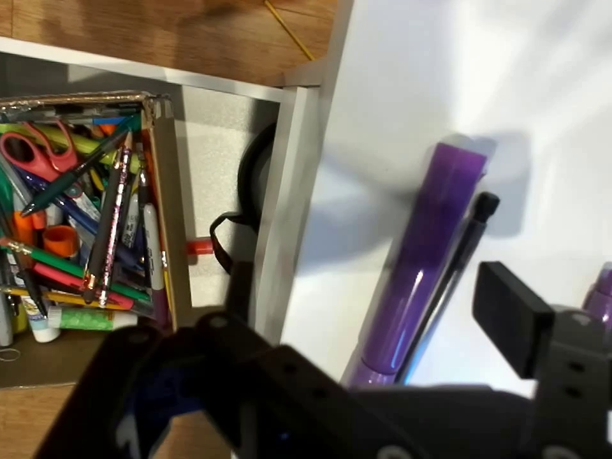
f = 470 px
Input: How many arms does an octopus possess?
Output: An octopus possesses eight arms.
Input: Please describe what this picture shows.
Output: The picture shows a robot gripper above a white surface holding a purple cylindrical object and a slim black one, beside an open drawer and a cardboard box full of pens, pencils and scissors.
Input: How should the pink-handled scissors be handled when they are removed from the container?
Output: By the handles, blades pointing away.
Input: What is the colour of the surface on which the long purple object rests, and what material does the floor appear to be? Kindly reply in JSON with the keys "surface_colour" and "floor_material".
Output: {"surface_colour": "white", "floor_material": "wood"}
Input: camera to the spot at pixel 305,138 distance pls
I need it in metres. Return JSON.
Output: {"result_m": 0.319}
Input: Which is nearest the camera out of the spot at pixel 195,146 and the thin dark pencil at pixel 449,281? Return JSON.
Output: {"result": "thin dark pencil at pixel 449,281"}
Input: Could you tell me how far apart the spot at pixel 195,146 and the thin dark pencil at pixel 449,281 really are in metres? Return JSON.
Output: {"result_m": 0.442}
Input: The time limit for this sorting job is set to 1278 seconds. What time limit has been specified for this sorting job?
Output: The specified time limit is 1278 seconds.
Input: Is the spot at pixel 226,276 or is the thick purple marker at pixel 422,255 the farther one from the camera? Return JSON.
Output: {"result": "spot at pixel 226,276"}
